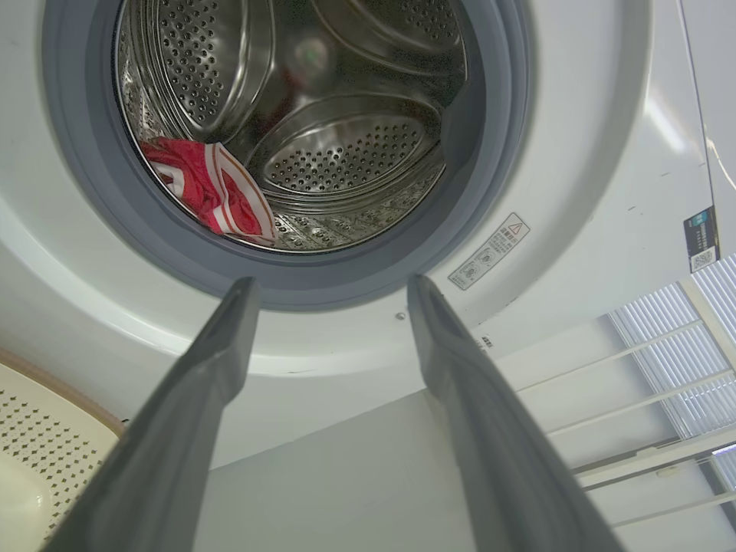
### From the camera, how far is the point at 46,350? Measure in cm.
Estimated at 36.6 cm.

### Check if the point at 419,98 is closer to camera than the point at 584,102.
no

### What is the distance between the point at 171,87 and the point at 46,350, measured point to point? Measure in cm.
45.2 cm or so.

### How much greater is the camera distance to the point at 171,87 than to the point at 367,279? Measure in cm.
My estimate is 23.6 cm.

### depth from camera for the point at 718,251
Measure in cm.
About 33.2 cm.

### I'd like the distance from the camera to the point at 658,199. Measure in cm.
Roughly 29.5 cm from the viewpoint.

